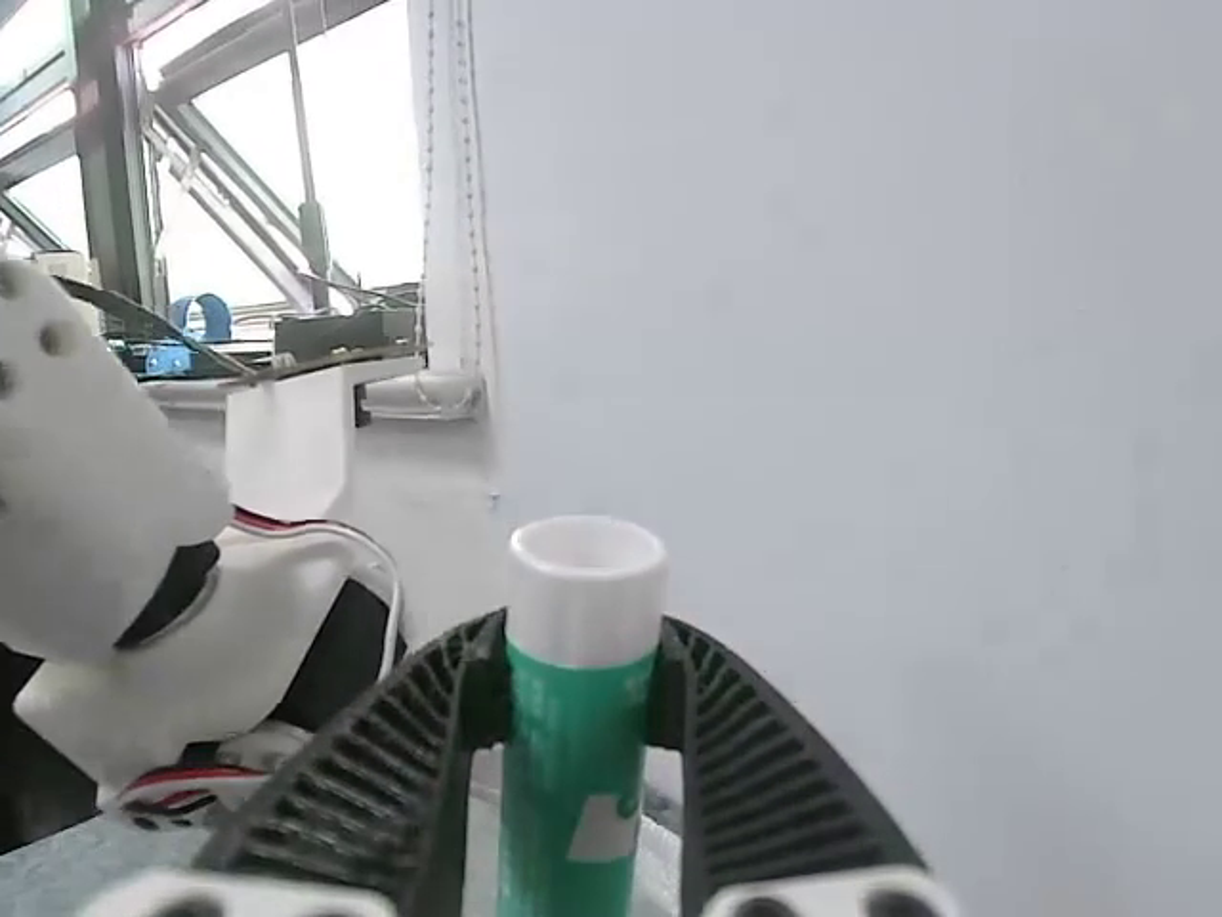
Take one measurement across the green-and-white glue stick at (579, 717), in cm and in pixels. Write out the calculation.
Actual size ≈ 1.8 cm
Opposite edges: (513, 714), (643, 721)
Size in pixels = √((643 − 513)² + (721 − 714)²) = 130 px
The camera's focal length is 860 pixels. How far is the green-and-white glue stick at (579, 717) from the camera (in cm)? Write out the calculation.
Depth = focal length × actual size ÷ size in pixels = 860 × 1.8 ÷ 130 = 11.9 cm
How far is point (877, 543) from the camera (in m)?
0.410
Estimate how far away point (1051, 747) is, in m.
0.373
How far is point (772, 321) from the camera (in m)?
0.439
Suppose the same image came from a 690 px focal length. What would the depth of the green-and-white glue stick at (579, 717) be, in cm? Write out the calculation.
Depth = focal length × actual size ÷ size in pixels = 690 × 1.8 ÷ 130 = 9.6 cm
